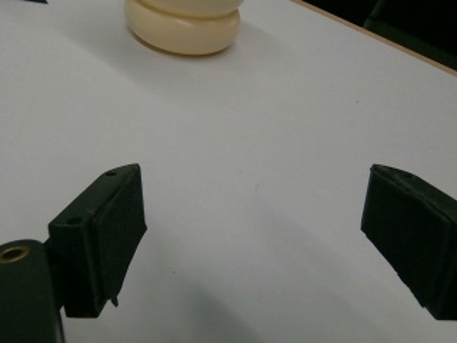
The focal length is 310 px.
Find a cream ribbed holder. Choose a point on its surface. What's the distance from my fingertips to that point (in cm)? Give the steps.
Where the fingertips would meet: pixel (251, 189), depth ~ 11.2 cm
Cream ribbed holder: pixel (187, 26), depth ~ 24.3 cm
Ahead = object depth - fingertip depth = 24.3 - 11.2 = 13.1 cm
Right of the fingertips ~ -3.9 cm
Down from the fingertips ~ -12.0 cm
Distance = sqrt(ahead**2 + right**2 + down**2) = sqrt(13.1**2 + (-3.9)**2 + (-12.0)**2) = 18.2 cm
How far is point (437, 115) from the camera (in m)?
0.289
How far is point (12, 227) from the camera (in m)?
0.139
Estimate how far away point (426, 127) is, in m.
0.270
